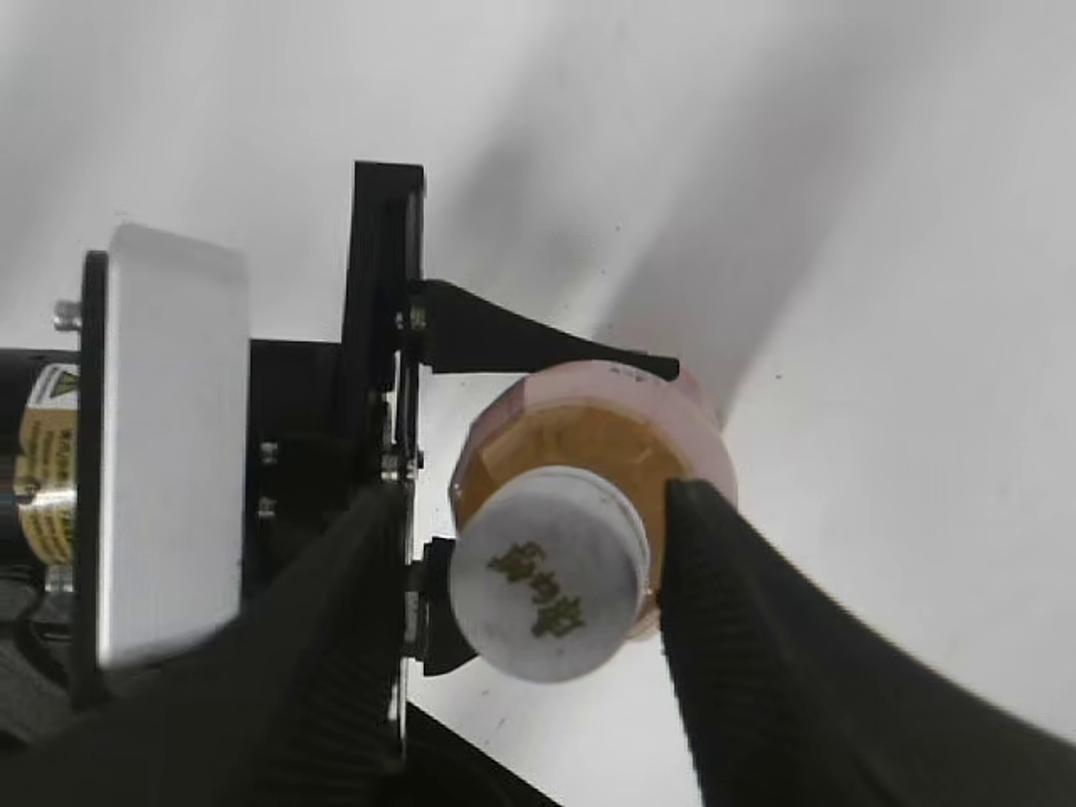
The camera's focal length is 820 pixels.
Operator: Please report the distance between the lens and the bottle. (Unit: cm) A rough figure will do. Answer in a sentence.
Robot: That's 17cm.
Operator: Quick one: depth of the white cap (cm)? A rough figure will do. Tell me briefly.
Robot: 13cm, roughly.
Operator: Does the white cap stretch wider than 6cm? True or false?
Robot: False
